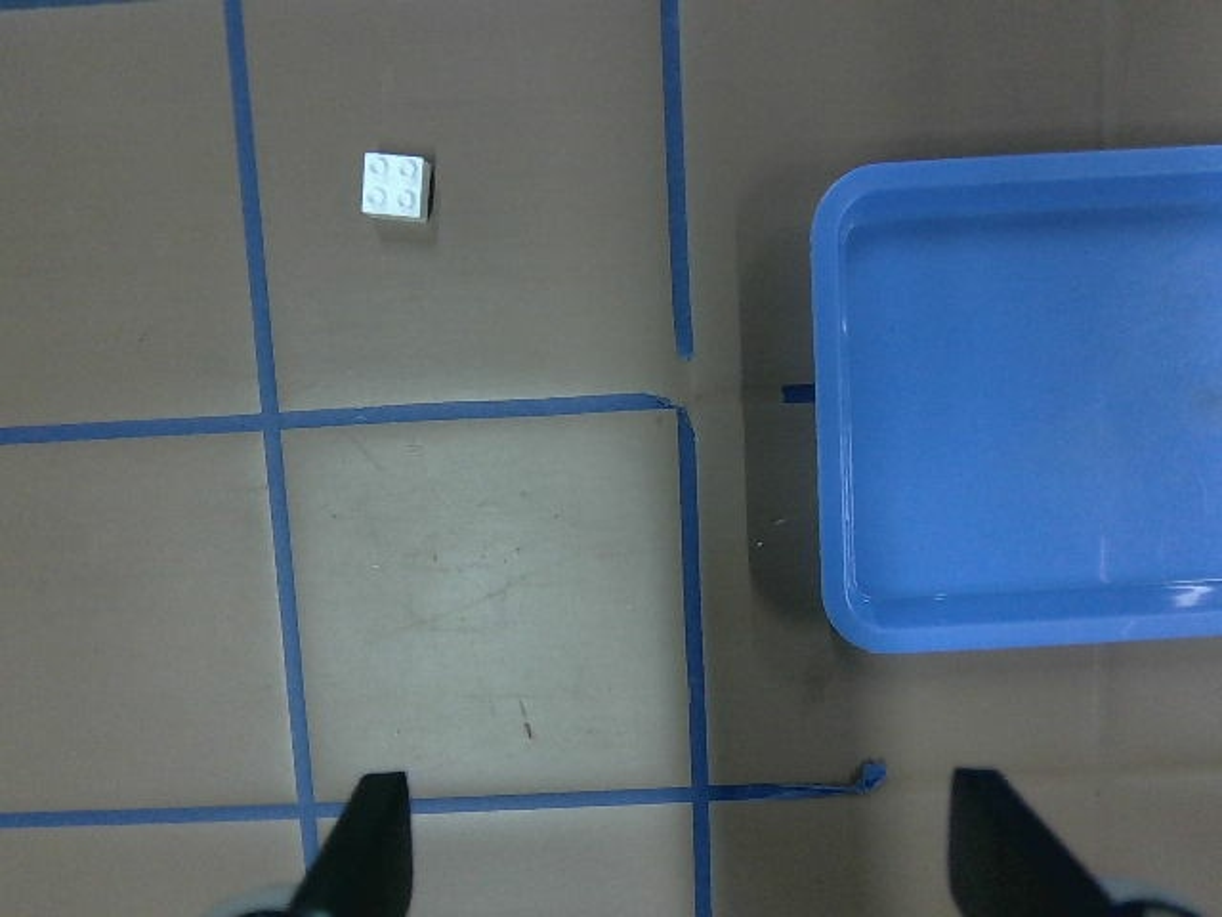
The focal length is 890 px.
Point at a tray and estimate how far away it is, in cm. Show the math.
Pixel: (1020, 306)
Edge pixels: (1015, 158), (1028, 645)
Size in the image = √((1028 - 1015)² + (645 - 158)²) = 487 px
True size ≈ 26.2 cm
Depth = focal length · true size / size in the image = 890 · 26.2 / 487 = 47.9 cm
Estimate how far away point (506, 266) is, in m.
0.505
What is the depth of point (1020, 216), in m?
0.494
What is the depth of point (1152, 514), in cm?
51.2
